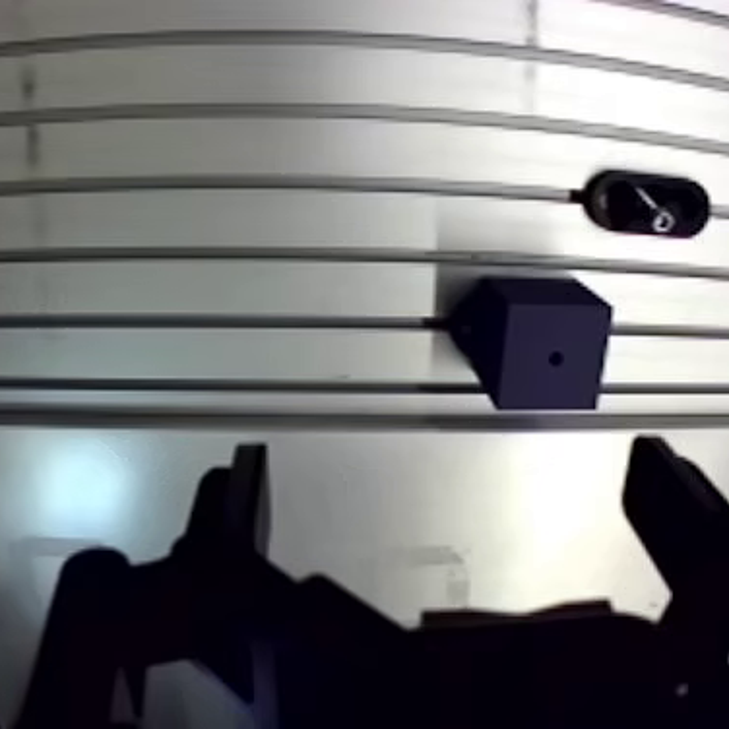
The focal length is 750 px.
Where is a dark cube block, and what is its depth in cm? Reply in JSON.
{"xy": [526, 322], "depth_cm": 46.3}
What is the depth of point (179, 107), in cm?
47.5
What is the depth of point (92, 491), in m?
0.564
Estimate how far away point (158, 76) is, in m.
0.461
